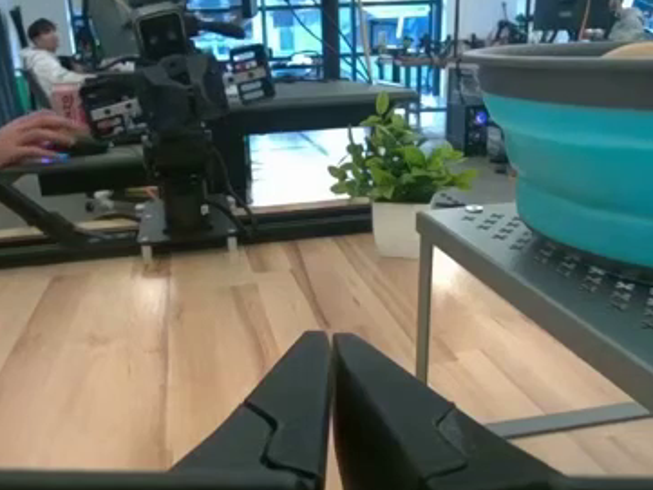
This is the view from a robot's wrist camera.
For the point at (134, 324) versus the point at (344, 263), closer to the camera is the point at (134, 324).
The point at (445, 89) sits 5157 mm from the camera.
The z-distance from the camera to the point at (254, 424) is 68 mm.
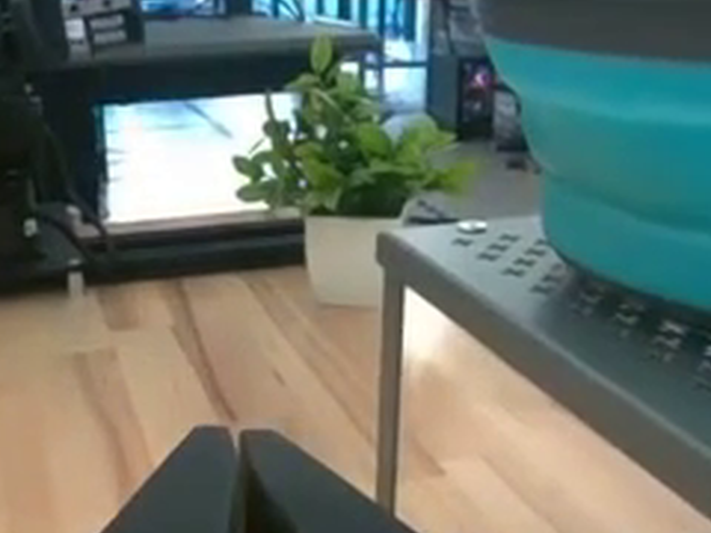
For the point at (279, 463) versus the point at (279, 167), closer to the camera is the point at (279, 463).
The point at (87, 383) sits 567 mm from the camera.
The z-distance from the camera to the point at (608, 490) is 482 mm.
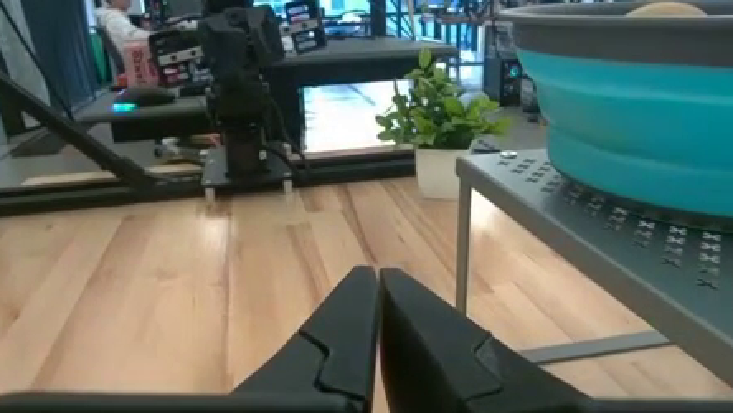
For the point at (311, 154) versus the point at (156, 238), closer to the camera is the point at (156, 238).
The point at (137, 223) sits 650 mm from the camera.
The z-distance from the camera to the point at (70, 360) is 398 mm.
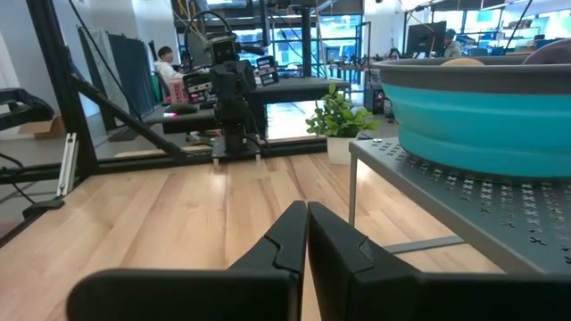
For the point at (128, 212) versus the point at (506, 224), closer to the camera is the point at (506, 224).
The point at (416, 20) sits 4246 mm from the camera.
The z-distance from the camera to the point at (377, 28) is 4301 mm.
